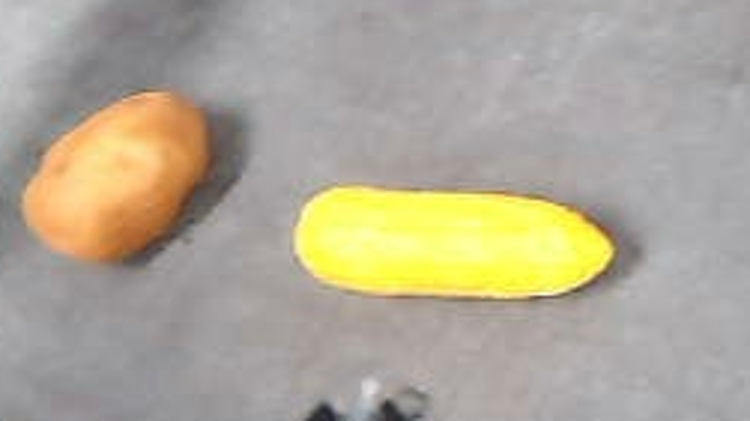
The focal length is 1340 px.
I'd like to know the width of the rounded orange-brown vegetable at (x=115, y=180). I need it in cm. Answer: 6.2 cm
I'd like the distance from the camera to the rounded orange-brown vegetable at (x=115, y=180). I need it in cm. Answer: 60.7 cm
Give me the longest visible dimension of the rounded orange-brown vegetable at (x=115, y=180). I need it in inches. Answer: 3.6 in
